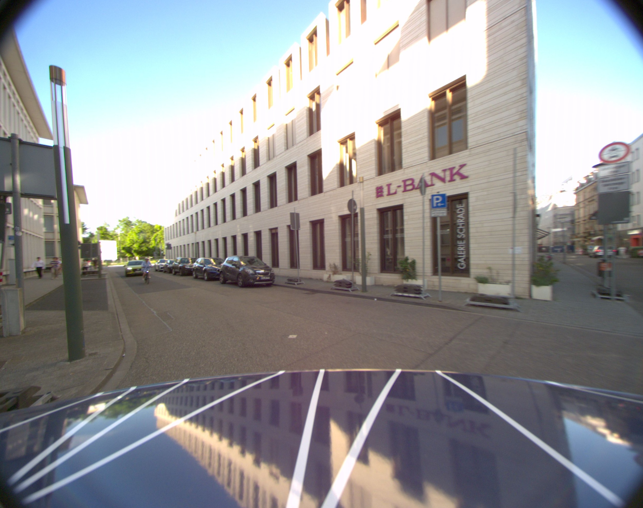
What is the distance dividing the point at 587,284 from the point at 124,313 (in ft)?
63.4

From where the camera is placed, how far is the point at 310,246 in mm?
13998

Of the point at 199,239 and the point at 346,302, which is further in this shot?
the point at 199,239

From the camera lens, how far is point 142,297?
10.4 m

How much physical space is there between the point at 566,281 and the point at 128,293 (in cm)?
2279

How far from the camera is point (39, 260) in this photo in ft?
72.2

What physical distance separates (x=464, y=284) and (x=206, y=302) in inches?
369

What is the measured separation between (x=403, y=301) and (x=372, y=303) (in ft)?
3.41

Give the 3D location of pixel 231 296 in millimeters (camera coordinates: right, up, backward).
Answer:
(-3766, -1658, -9334)

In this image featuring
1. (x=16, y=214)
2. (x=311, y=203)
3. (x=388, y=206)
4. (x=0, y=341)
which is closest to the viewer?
(x=0, y=341)

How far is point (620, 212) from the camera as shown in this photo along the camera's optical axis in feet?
123

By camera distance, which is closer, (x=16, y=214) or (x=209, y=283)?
(x=16, y=214)

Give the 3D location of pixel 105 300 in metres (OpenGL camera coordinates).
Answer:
(-9.53, -1.90, -9.89)

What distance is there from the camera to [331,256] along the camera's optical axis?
1267 cm

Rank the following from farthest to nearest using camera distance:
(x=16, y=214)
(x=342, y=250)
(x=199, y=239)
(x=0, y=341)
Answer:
(x=199, y=239)
(x=342, y=250)
(x=16, y=214)
(x=0, y=341)

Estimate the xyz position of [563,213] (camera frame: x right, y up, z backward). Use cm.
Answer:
(7007, 1242, -6567)

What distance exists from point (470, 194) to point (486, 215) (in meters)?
0.90

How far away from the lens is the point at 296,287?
11539 millimetres

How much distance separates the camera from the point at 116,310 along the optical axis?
312 inches

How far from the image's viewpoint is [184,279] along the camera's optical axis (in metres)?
17.9

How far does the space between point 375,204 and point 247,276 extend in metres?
7.00

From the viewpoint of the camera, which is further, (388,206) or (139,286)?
(139,286)

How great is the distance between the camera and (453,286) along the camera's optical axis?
27.0 feet
